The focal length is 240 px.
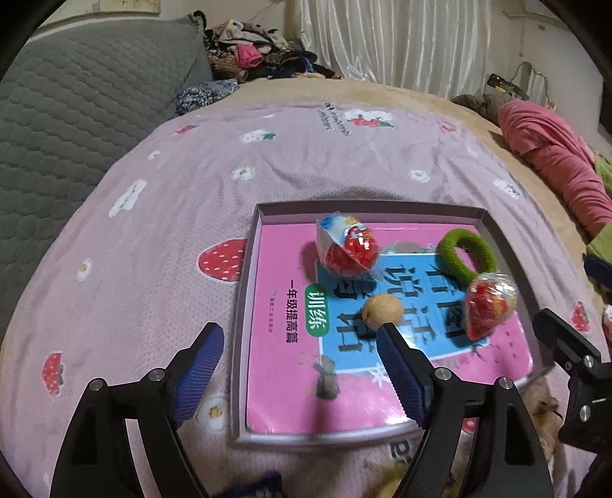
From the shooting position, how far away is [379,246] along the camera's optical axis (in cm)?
24.6

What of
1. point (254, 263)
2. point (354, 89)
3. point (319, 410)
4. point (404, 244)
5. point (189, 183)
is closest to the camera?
point (319, 410)

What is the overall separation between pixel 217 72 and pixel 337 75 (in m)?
1.02

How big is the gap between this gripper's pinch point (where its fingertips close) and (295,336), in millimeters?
66

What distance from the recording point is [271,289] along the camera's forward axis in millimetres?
219

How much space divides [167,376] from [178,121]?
2.459 feet

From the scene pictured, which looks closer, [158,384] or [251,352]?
[158,384]

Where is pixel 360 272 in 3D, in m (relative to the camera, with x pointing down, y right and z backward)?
(0.008, 0.048, -0.191)

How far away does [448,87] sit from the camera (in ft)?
5.54

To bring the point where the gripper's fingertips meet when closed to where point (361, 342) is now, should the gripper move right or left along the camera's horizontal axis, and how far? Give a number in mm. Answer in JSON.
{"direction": "right", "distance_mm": 49}

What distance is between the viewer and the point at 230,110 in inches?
22.54

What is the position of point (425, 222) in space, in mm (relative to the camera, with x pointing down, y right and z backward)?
(-51, 156, -266)

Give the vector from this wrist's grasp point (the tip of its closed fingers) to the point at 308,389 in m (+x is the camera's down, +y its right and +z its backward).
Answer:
(0.062, 0.005, -0.032)

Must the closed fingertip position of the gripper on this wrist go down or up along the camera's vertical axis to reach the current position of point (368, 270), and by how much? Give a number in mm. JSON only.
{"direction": "up", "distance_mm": 28}

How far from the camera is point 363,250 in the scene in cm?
18.8

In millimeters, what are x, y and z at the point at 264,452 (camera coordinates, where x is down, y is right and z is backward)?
(141, -28, -133)

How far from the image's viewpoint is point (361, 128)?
0.45m

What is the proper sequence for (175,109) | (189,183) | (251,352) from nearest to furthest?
(251,352) → (189,183) → (175,109)

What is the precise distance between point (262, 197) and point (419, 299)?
0.731 ft

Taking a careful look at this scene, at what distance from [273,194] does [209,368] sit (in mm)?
244

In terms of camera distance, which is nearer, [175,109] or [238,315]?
[238,315]

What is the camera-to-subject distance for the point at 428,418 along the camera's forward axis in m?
0.06

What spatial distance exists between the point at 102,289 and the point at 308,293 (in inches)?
9.71

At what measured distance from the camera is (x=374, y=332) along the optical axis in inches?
7.47

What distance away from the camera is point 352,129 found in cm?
44.5

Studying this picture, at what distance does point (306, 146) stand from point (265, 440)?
1.361 ft

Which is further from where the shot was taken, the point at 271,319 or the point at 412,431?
the point at 271,319
